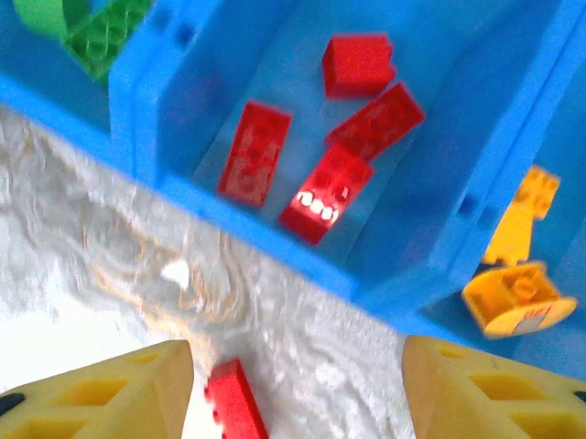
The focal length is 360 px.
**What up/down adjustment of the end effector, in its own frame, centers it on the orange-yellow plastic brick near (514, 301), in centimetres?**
Go 7.1 centimetres down.

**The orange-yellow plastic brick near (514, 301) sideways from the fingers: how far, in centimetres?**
13.9 centimetres to the right.

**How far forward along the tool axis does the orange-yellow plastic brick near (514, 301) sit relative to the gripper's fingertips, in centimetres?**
11.2 centimetres from the fingertips.

